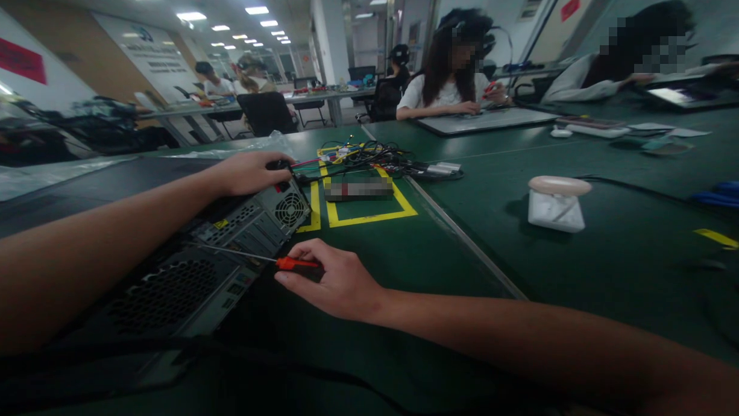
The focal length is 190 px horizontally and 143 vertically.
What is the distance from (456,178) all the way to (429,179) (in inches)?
2.86

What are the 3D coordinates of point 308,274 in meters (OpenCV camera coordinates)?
(-0.072, 0.104, 0.217)

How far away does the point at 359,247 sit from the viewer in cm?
33.7

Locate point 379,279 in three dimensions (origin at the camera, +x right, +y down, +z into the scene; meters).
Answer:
(0.014, 0.146, 0.291)

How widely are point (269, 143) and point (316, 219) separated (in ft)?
1.390

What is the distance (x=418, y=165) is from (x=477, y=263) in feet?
1.191

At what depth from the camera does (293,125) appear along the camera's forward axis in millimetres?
2235

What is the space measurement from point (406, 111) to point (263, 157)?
1.017m

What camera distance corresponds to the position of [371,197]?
18.83 inches

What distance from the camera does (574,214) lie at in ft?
1.168

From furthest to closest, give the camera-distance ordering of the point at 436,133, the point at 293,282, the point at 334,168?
the point at 436,133, the point at 334,168, the point at 293,282

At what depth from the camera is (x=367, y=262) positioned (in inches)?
12.32

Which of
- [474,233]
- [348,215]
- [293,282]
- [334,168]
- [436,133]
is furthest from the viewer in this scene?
[436,133]

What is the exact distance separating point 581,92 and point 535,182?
116.2 centimetres

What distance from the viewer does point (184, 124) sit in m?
2.446

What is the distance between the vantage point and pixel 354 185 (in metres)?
0.484

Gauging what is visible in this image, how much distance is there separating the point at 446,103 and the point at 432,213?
1026 millimetres

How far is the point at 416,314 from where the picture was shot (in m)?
0.197

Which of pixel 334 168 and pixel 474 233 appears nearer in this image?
pixel 474 233

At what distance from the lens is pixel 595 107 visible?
1158mm

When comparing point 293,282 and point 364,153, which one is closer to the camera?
point 293,282

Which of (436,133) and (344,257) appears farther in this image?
(436,133)

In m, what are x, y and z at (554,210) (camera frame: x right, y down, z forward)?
(0.327, 0.007, 0.367)
